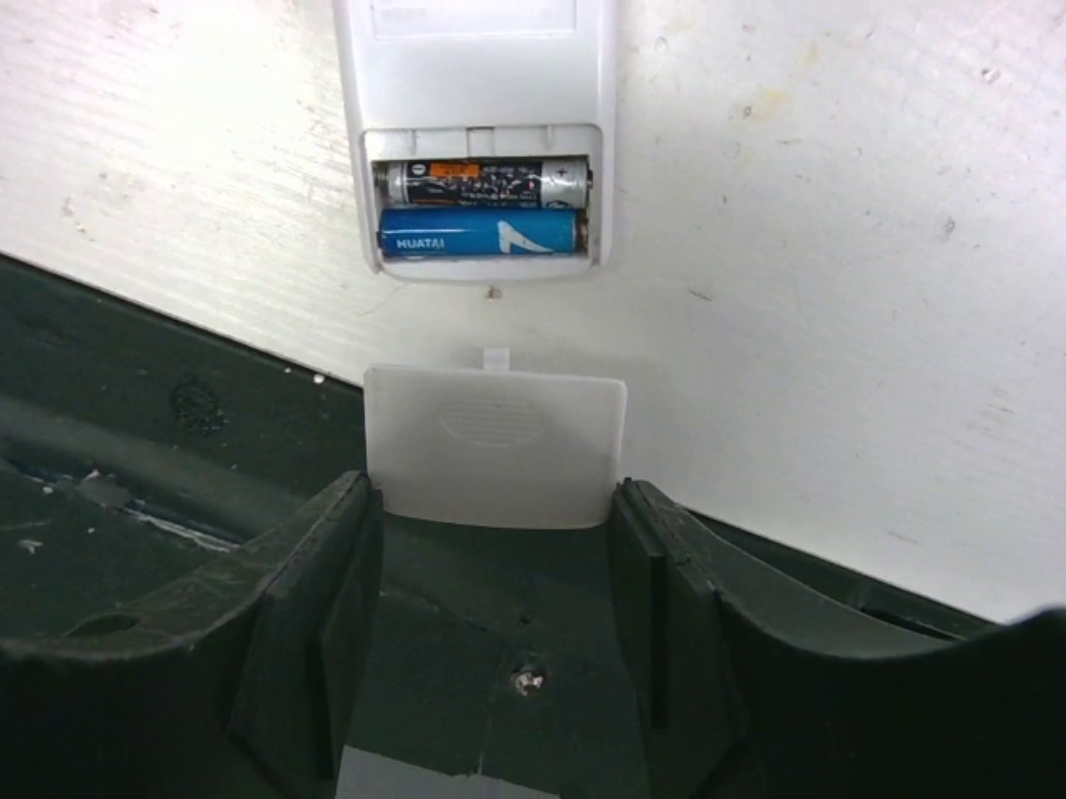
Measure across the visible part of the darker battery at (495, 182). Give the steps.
Real size ≈ 4.5 cm
Opposite edges: (377, 180), (590, 184)
Size in pixels = sqrt((590 - 377)^2 + (184 - 180)^2) = 213 px
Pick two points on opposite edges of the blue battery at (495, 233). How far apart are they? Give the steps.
Real size ≈ 4.4 cm
Opposite edges: (378, 233), (583, 233)
Size in pixels = 583 - 378 = 205 px
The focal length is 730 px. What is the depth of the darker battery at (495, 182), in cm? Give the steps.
Depth = focal length * real size / size in pixels = 730 * 4.5 / 213 = 15.4 cm
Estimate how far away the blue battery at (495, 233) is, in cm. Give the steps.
Depth = focal length * real size / size in pixels = 730 * 4.4 / 205 = 15.7 cm
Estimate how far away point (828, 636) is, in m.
0.068
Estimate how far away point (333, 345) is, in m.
0.183
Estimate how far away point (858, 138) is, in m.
0.158
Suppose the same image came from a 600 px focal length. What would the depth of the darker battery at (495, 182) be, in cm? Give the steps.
Depth = focal length * real size / size in pixels = 600 * 4.5 / 213 = 12.7 cm
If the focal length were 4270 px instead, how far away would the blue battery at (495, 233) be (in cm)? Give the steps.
Depth = focal length * real size / size in pixels = 4270 * 4.4 / 205 = 91.6 cm
